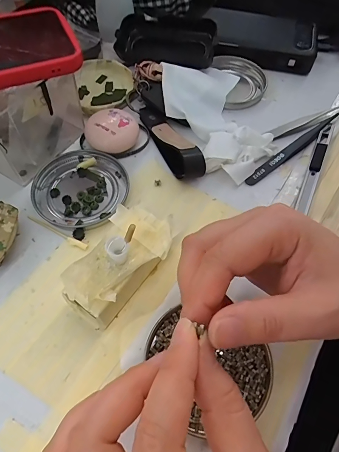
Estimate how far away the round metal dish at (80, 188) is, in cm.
27.4
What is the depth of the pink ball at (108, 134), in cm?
29.6
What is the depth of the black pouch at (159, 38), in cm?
35.6
